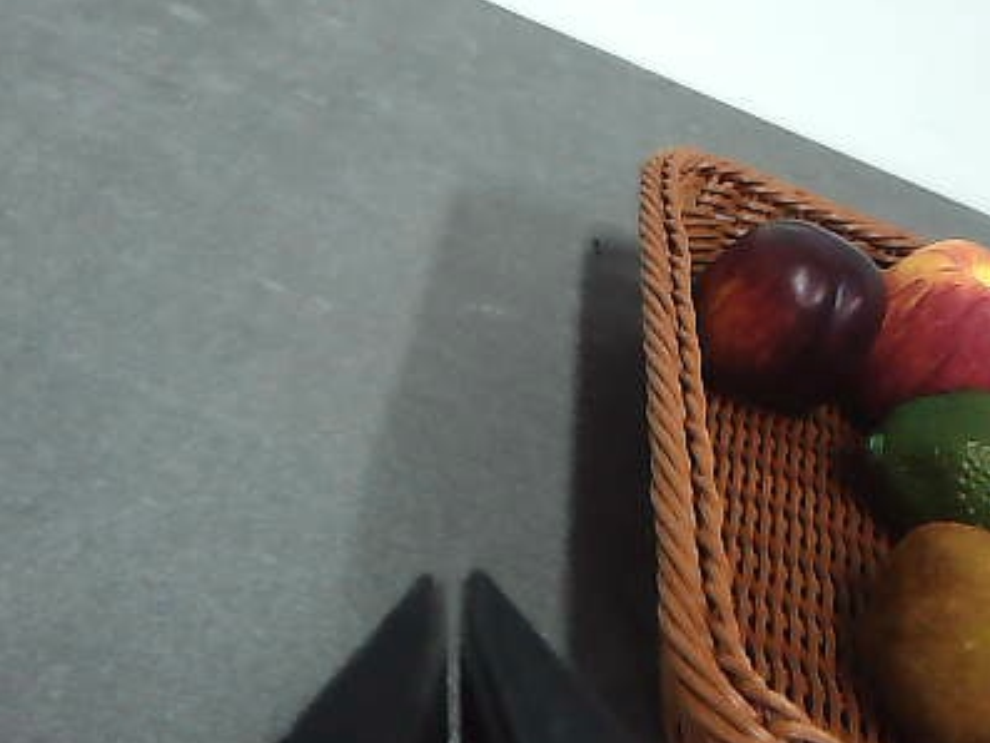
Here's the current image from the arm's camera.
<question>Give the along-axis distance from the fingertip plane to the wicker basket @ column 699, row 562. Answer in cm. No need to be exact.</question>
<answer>10 cm.</answer>
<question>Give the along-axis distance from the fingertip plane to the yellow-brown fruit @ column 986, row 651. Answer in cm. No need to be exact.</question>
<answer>12 cm.</answer>
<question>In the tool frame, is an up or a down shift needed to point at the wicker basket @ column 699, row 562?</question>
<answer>Down.</answer>
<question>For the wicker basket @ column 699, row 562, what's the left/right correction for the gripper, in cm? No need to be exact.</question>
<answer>5 cm right.</answer>
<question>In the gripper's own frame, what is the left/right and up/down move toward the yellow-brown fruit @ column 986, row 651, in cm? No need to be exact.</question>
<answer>12 cm right, then 9 cm down.</answer>
